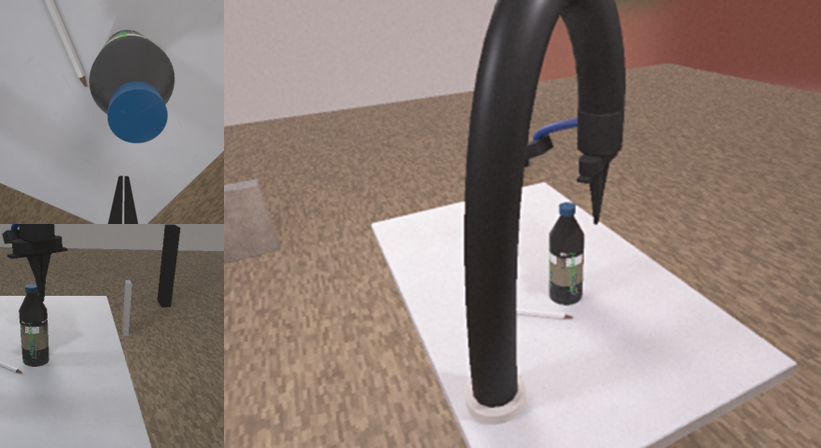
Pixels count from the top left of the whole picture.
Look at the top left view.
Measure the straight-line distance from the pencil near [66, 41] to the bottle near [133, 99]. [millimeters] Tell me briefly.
About 200mm.
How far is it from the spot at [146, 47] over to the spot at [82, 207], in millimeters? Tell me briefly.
Best guess: 367mm.
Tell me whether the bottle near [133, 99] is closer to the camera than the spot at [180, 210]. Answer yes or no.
yes
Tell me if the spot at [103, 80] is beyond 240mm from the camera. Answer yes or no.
no
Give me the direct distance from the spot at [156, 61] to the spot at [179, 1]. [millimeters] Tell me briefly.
166mm or so.
